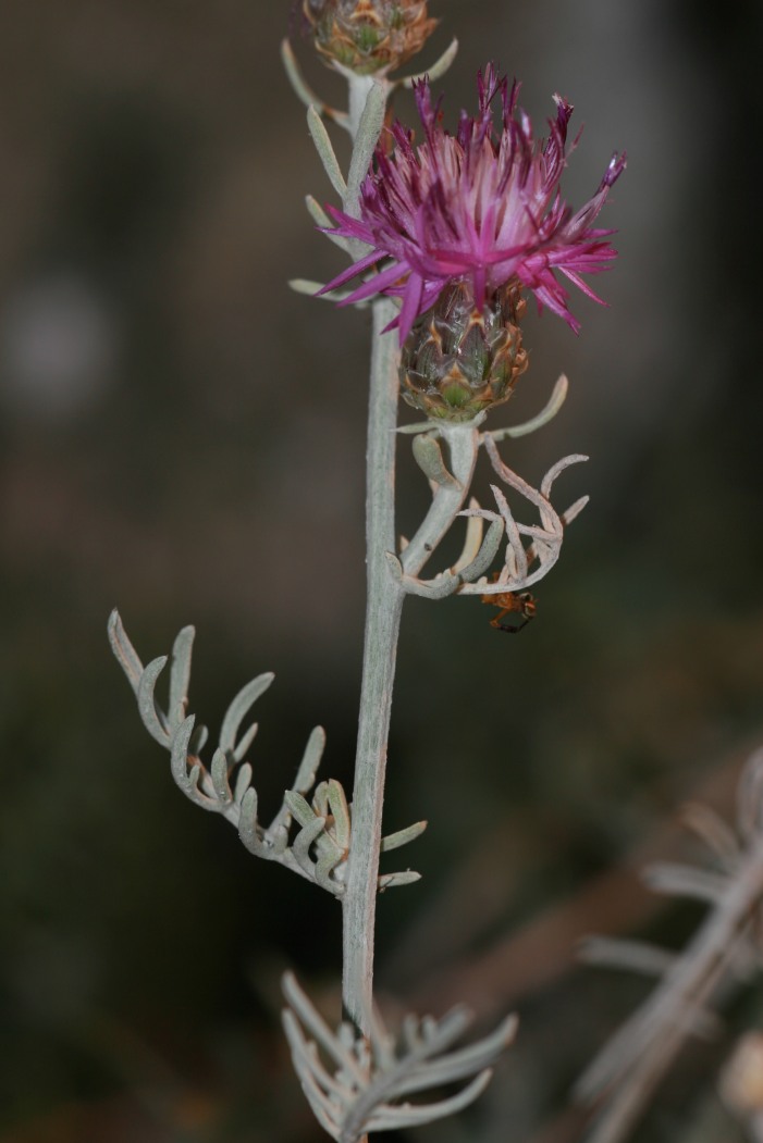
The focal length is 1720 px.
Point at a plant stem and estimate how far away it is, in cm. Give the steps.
Pixel: (371, 675)
Endpoints: (359, 1025), (388, 305)
Size in the image = √((388 - 359)² + (1025 - 305)²) = 721 px
Actual size ≈ 6.0 cm
Depth = focal length · actual size / size in the image = 1720 · 6.0 / 721 = 14.3 cm
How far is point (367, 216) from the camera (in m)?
0.145
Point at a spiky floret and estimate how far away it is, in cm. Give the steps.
Pixel: (475, 208)
Endpoints: (331, 231), (622, 172)
Size in the image = √((622 - 331)² + (231 - 172)²) = 297 px
Actual size ≈ 2.5 cm
Depth = focal length · actual size / size in the image = 1720 · 2.5 / 297 = 14.5 cm
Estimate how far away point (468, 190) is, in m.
0.146
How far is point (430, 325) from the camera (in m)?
0.151
